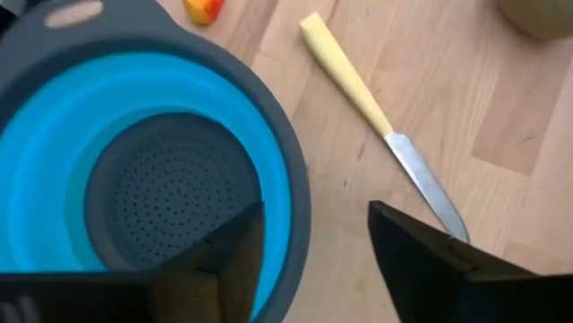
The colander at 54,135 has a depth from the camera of 185 mm.
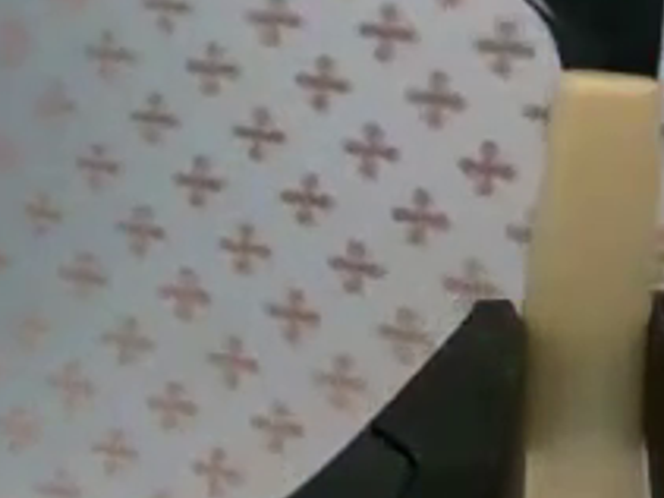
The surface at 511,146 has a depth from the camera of 133 mm.
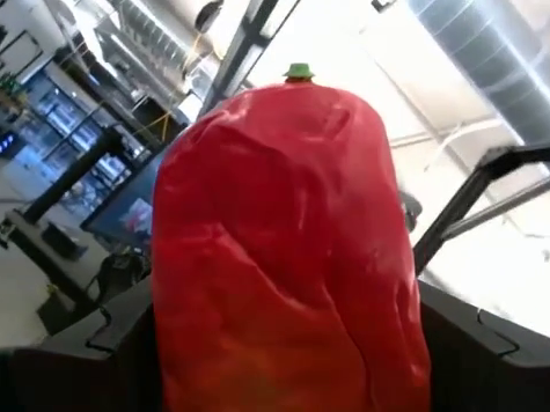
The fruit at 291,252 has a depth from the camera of 71 mm.
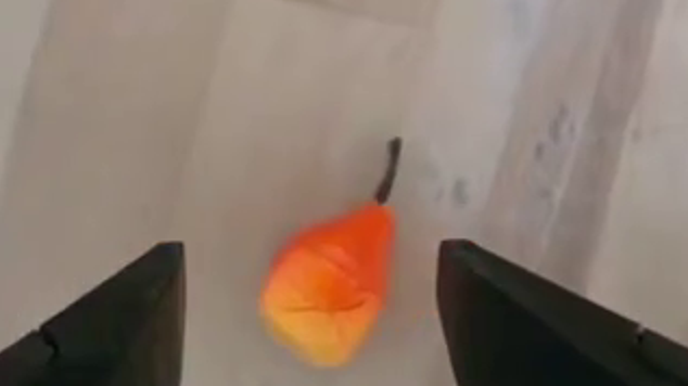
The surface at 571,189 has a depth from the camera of 164 mm.
